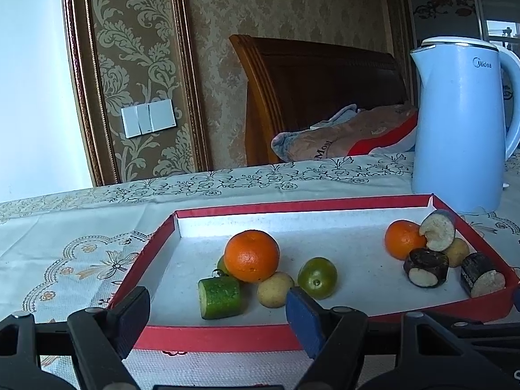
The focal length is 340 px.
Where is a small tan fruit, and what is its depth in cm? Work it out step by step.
Position in the image: (272, 291)
Edges: (265, 307), (282, 272)
Size in the image = √((282 − 265)² + (307 − 272)²) = 39 px
True size ≈ 3.0 cm
Depth = focal length × true size ÷ size in the image = 340 × 3.0 ÷ 39 = 26.2 cm
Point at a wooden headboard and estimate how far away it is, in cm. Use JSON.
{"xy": [300, 84], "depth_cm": 133.2}
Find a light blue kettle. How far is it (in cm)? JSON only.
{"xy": [463, 142], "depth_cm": 33.7}
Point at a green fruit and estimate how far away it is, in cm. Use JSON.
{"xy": [317, 275], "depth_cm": 25.1}
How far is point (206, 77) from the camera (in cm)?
113.9
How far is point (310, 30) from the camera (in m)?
1.508
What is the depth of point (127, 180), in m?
0.965
